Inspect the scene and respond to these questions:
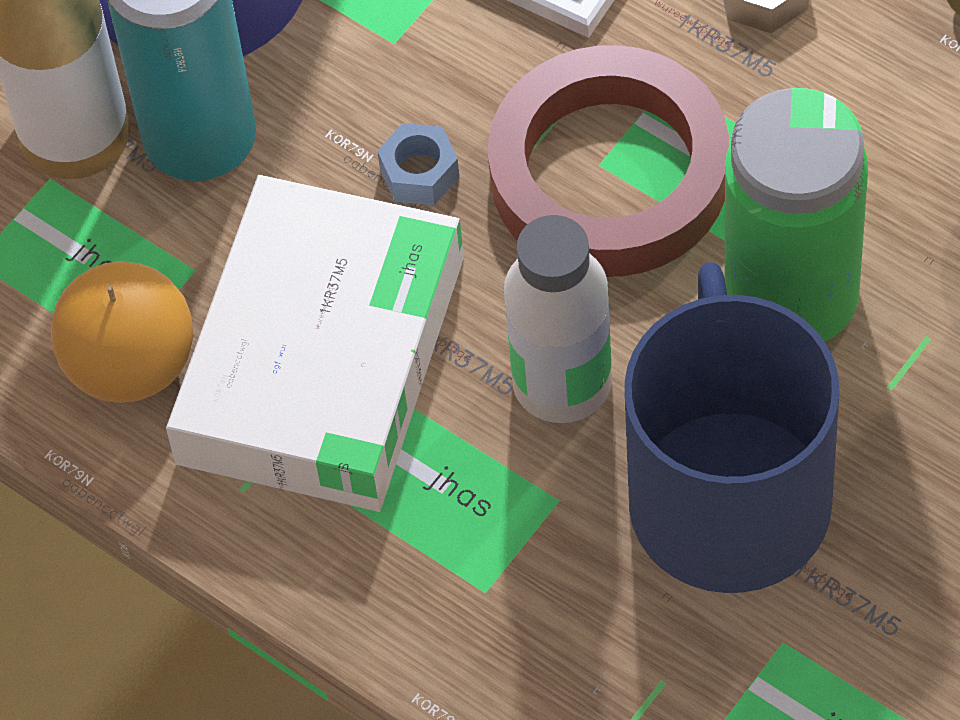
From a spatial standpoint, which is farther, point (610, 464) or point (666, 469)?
point (610, 464)

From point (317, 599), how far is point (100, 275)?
171mm

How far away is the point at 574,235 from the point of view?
1580mm

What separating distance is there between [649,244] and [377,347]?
0.436 feet

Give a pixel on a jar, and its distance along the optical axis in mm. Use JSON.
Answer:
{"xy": [797, 206], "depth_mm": 1572}

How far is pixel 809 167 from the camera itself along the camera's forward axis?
5.159 ft

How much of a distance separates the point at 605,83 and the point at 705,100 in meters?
0.048

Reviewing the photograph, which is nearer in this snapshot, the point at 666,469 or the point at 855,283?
the point at 666,469

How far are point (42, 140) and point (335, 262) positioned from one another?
153mm

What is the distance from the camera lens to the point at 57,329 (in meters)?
1.653

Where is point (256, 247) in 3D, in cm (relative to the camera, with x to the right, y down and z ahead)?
(-9.9, -5.0, 167.8)

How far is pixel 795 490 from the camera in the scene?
1.556m

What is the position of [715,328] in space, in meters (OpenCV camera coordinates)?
(0.099, -0.013, 1.594)

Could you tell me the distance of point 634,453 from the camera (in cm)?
156.9

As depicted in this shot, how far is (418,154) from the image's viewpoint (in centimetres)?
173.9

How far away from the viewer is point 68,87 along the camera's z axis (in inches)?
66.10

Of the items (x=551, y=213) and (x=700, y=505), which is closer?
(x=700, y=505)

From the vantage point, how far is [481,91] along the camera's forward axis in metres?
1.755
